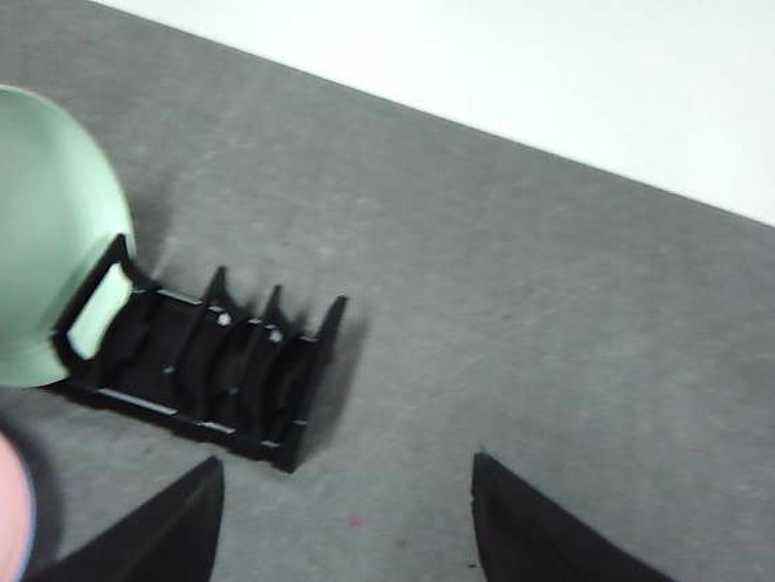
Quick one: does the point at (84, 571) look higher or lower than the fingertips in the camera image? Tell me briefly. The point at (84, 571) is lower in the camera image.
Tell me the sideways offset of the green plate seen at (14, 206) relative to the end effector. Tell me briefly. 0.232 m left, roughly.
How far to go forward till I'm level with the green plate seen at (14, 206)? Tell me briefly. Approx. 0.332 m.
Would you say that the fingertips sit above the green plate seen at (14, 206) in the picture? No.
